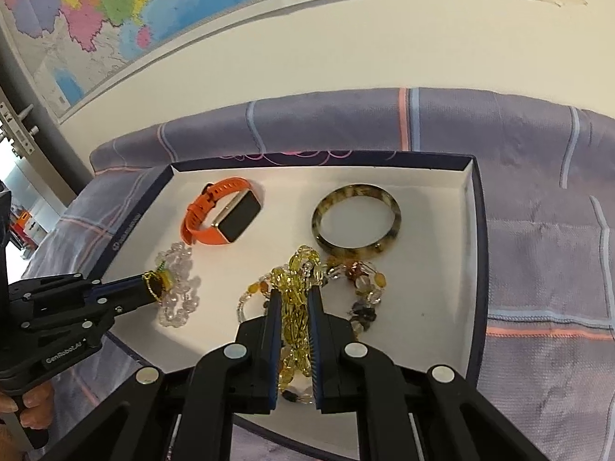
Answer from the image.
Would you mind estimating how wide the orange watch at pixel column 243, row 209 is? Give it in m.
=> 0.07 metres
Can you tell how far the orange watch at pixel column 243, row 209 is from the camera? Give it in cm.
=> 22 centimetres
